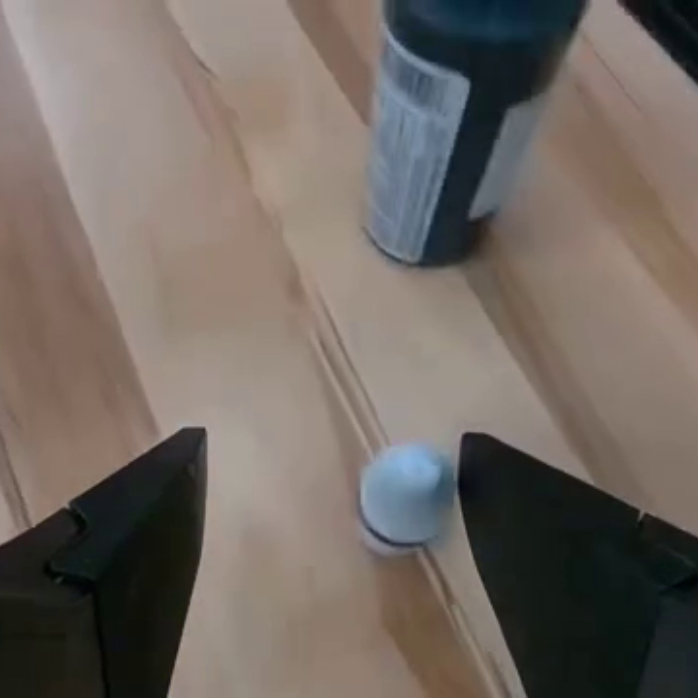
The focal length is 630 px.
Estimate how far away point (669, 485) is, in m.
0.14
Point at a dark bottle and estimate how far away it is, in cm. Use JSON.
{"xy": [470, 49], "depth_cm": 10.3}
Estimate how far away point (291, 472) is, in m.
0.15
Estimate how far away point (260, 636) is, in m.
0.14
